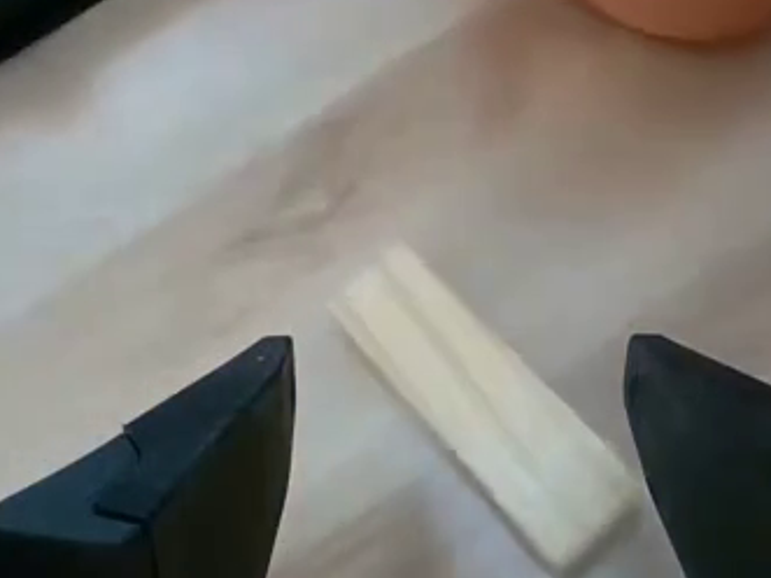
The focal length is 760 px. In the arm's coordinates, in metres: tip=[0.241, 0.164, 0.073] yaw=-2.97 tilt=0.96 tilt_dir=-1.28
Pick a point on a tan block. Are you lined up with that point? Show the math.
Tan block: at (487, 409)
Going straight down, the gripper lands at: (483, 486)
Gap right in the image ~ 0.003 m
Gap up in the image ~ 0.016 m
Image right, in the arm's axes = (cos(yaw), sin(yaw)) = (cos(-2.97), sin(-2.97)) = (-0.985, -0.171)
Image up, in the arm's axes = (-sin(yaw), cos(yaw)) = (0.171, -0.985)
Move = gap right * image right + gap up * image up = 0.003 * (-0.985, -0.171) + 0.016 * (0.171, -0.985) = (0.000, -0.016) m
Goal = tip + move = (0.241, 0.164) + (0.000, -0.016) = (0.241, 0.148) m
Distance to move = sqrt(0.000**2 + (-0.016)**2) = 0.016 m
Lined up (within 0.02 m)? 0.016 < 0.02, so yes
